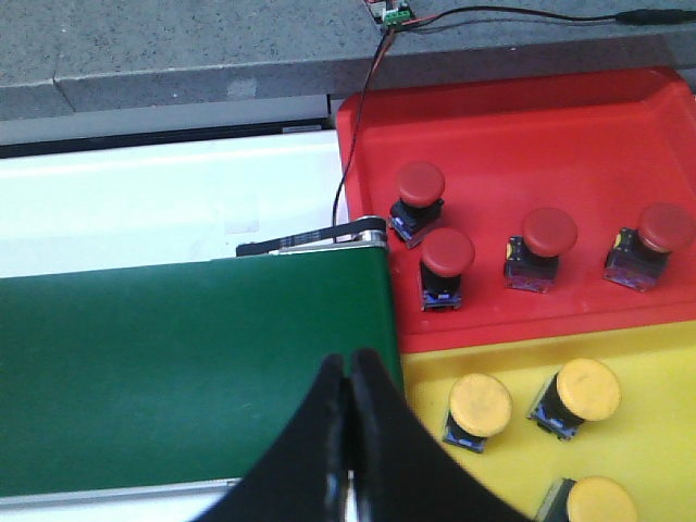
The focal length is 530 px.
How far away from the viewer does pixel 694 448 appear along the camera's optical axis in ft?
1.24

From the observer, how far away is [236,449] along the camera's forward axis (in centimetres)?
32.6

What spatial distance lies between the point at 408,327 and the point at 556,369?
11.5 cm

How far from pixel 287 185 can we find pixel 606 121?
0.31m

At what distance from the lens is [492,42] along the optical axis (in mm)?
446

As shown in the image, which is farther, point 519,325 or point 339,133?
point 339,133

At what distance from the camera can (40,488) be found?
0.32 m

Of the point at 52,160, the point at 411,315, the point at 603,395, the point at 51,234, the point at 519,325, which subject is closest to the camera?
the point at 603,395

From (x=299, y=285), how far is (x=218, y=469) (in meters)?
0.13

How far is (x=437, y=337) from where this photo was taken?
15.54 inches

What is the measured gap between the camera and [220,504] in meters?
0.07

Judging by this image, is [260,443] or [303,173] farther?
[303,173]

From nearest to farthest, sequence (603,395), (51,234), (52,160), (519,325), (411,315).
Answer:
1. (603,395)
2. (519,325)
3. (411,315)
4. (51,234)
5. (52,160)

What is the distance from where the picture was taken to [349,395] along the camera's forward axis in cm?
9.3

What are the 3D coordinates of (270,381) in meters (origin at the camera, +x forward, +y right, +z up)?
(0.345, -0.048, -0.085)

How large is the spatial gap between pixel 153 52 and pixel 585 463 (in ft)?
1.50

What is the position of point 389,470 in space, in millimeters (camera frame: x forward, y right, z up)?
(71, 6, -29)

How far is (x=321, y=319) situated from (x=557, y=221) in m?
0.18

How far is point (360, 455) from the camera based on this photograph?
0.09 meters

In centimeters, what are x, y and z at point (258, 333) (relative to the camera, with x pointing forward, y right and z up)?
(35.9, -5.8, -5.7)

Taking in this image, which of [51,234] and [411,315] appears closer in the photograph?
[411,315]

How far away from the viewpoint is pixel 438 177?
0.40 m

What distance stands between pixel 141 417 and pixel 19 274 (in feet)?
0.70
